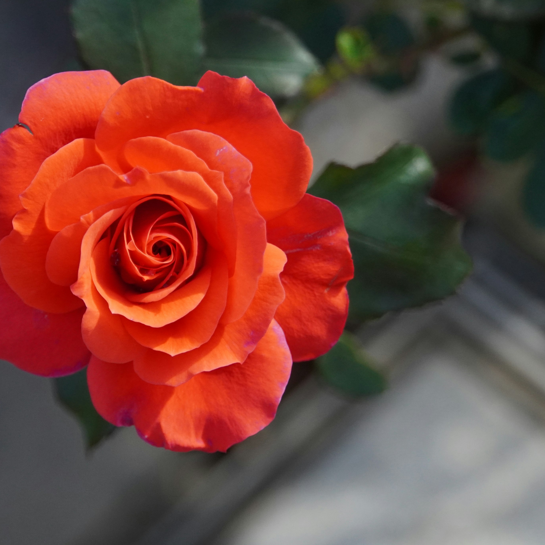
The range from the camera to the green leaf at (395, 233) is 0.228 meters.
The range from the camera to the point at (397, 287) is 0.227 meters.
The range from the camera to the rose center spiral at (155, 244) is 0.181 meters.
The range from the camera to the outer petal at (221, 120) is 0.177 meters.
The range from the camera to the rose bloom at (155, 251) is 0.184 meters.
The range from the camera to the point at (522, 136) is 0.297 meters.
